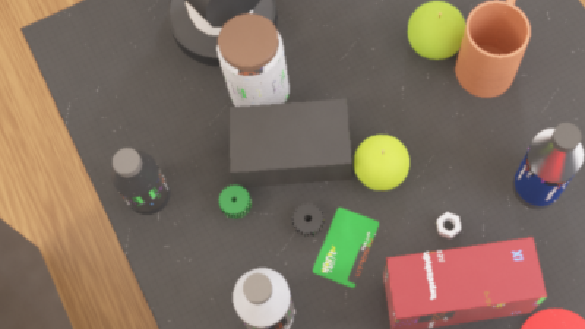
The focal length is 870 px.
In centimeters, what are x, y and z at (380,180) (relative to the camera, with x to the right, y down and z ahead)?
(10.5, 1.9, 102.9)

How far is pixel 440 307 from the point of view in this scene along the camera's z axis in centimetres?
92.9

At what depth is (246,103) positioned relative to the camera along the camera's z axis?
3.537 feet

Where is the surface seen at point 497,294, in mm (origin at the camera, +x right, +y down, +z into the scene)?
(221, 140, 930)

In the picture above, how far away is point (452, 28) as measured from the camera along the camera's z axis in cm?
107.4

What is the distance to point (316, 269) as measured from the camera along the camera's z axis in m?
1.046

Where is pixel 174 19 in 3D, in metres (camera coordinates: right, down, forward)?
(-0.153, -0.189, 1.136)

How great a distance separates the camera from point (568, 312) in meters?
1.006

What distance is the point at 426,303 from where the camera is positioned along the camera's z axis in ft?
3.057

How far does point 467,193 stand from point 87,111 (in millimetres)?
495

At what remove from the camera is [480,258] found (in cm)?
94.4

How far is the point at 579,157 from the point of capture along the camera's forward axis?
937 mm

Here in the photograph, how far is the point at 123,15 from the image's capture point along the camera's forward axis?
118.3cm
